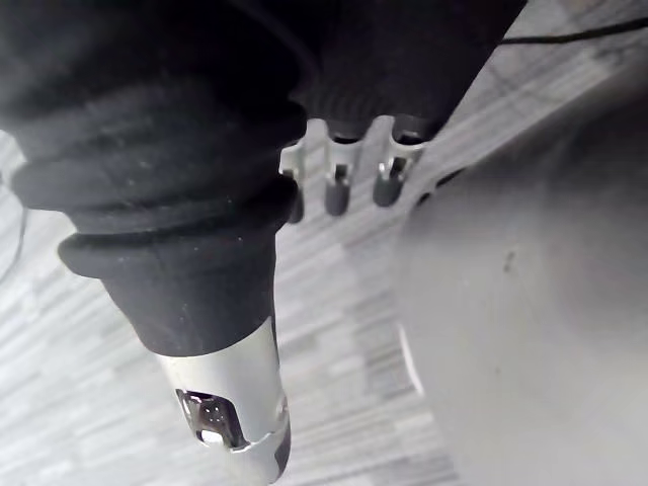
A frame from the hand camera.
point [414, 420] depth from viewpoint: 0.47 metres
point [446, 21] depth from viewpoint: 0.07 metres
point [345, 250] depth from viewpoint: 0.52 metres
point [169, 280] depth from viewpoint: 0.06 metres
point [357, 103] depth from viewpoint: 0.09 metres
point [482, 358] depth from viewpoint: 0.12 metres
